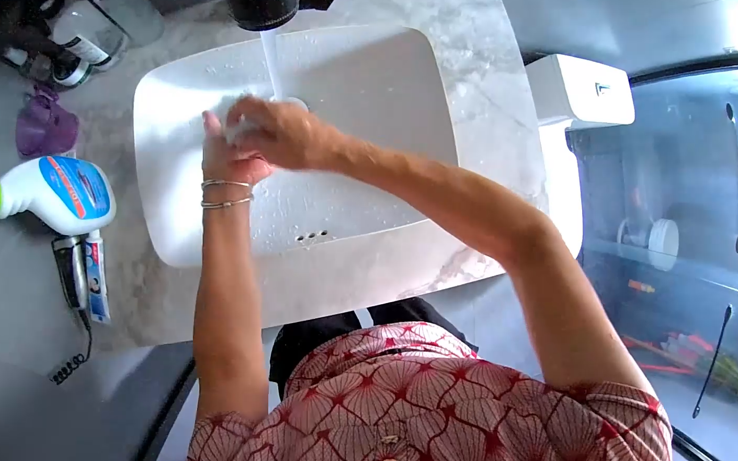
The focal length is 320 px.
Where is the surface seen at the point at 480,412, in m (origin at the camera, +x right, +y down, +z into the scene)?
(0.075, 0.116, 0.175)

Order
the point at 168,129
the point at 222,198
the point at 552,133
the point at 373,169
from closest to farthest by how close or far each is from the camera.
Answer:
the point at 373,169
the point at 222,198
the point at 168,129
the point at 552,133

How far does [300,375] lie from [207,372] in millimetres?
142

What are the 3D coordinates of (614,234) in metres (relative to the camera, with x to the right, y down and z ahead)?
(1.575, -0.014, 1.624)

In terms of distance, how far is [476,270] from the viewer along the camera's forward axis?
468 millimetres

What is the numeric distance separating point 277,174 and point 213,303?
0.286 metres

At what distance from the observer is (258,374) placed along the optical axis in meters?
0.292

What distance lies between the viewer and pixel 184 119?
414 mm

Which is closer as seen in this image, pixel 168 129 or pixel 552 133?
pixel 168 129

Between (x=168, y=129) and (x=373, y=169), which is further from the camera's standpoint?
(x=168, y=129)

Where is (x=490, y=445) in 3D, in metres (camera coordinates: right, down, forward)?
(0.075, 0.123, 0.148)

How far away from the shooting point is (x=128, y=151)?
0.346 meters

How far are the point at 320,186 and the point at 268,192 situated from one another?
0.083 meters

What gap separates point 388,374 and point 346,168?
7.31 inches

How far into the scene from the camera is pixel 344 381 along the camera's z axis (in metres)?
0.257

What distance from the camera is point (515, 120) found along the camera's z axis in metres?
0.476

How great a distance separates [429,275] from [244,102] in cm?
33.1

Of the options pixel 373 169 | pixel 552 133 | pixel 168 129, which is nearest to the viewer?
pixel 373 169

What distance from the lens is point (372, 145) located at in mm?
284

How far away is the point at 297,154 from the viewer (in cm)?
28.0

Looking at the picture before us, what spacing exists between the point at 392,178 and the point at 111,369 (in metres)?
0.505

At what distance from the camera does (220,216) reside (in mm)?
313

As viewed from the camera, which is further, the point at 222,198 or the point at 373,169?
the point at 222,198
